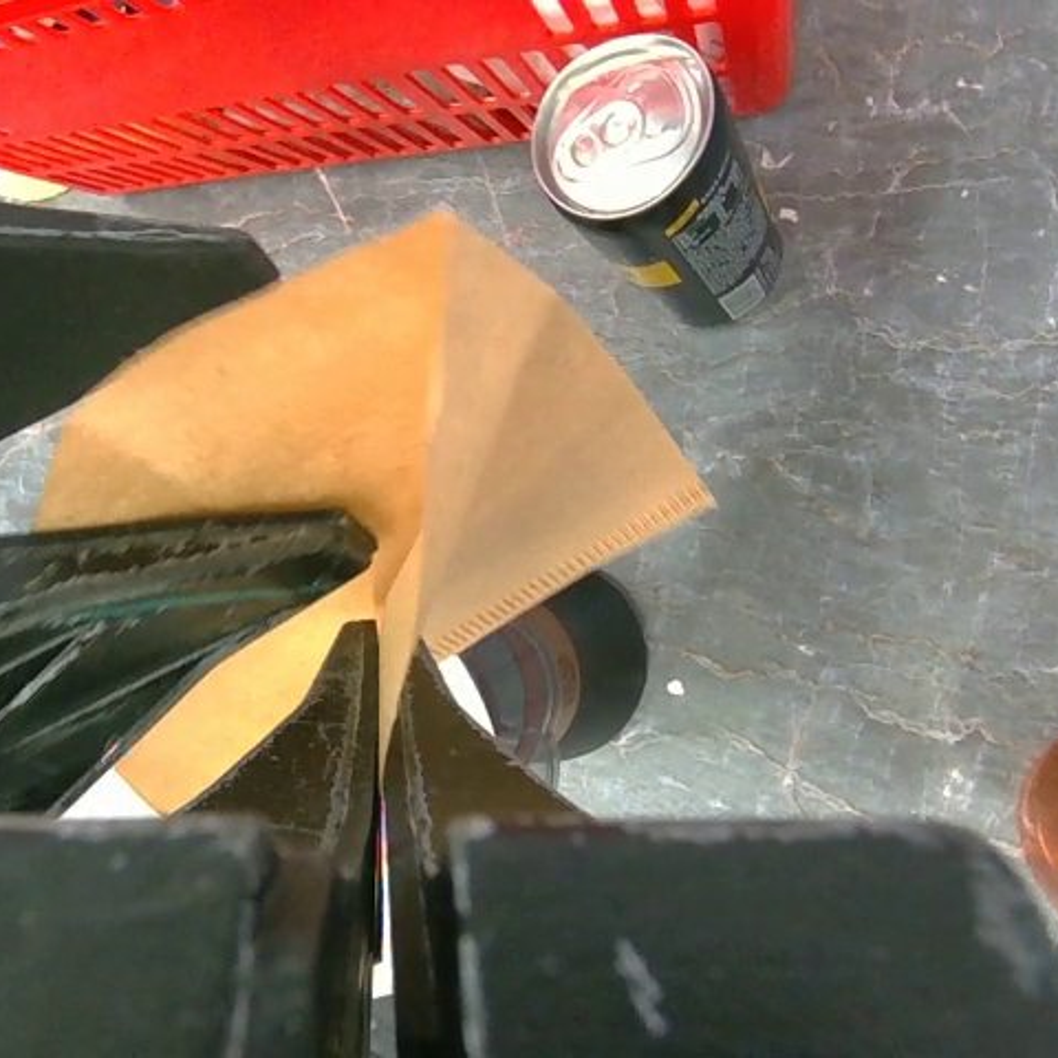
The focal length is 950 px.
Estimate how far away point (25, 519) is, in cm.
59.3
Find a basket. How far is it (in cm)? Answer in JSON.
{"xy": [113, 98], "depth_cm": 38.4}
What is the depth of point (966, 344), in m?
0.361
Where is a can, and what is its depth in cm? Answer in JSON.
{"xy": [640, 155], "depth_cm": 27.4}
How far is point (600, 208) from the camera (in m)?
0.281
